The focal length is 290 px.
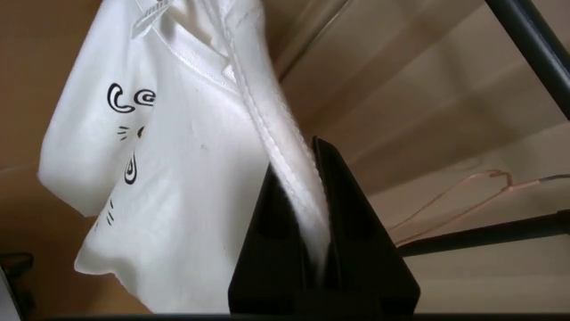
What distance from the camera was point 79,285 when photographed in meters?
0.918

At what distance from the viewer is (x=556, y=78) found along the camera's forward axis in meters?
0.298

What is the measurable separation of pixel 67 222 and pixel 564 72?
124.1 cm

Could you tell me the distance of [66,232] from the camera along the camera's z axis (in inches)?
37.21

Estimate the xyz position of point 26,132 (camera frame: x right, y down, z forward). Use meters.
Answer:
(-0.867, -0.101, 0.972)

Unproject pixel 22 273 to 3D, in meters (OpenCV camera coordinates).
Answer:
(-0.776, 0.334, 0.860)

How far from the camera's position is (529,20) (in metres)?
0.295

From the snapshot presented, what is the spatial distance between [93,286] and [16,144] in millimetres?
534

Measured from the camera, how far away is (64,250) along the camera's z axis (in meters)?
0.928

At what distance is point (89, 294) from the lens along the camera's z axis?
923 millimetres

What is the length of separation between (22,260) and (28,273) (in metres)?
0.047

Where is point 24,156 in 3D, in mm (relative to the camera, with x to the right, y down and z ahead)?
(-854, -19, 951)

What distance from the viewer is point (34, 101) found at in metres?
1.011

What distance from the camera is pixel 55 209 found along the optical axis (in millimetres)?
949

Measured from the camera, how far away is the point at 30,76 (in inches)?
40.55
